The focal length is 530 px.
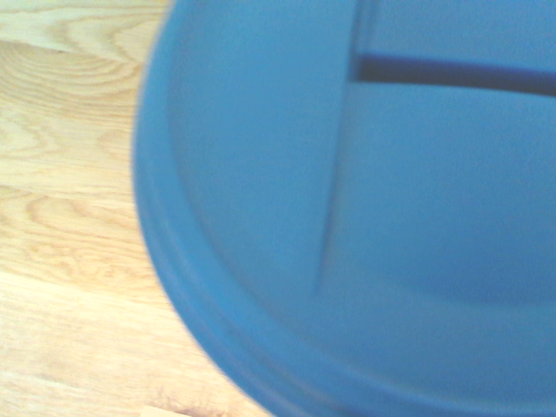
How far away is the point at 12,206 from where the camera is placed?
12.68 inches

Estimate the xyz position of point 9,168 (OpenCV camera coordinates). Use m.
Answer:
(-0.167, -0.022, 0.330)

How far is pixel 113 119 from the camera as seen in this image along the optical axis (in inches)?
13.34

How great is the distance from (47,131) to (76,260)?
0.09m

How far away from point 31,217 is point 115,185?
52 mm

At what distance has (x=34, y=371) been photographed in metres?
0.29

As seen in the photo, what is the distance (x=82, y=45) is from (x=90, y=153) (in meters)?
0.08

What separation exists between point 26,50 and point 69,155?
3.47 inches

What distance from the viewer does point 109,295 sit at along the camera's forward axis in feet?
0.99

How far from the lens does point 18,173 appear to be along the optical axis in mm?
329

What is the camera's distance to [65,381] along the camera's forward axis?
0.29m

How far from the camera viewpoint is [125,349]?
0.29m

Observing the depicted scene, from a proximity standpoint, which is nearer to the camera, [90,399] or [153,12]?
[90,399]

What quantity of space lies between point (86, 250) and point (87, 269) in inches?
0.45

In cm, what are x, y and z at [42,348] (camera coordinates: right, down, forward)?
(-13.0, 8.0, 29.2)

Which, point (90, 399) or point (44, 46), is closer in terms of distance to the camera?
point (90, 399)

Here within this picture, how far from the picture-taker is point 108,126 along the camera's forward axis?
337mm

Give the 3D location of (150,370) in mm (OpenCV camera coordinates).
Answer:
(-69, 90, 286)

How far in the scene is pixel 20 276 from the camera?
1.007 feet

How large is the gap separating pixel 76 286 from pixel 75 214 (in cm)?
4.4
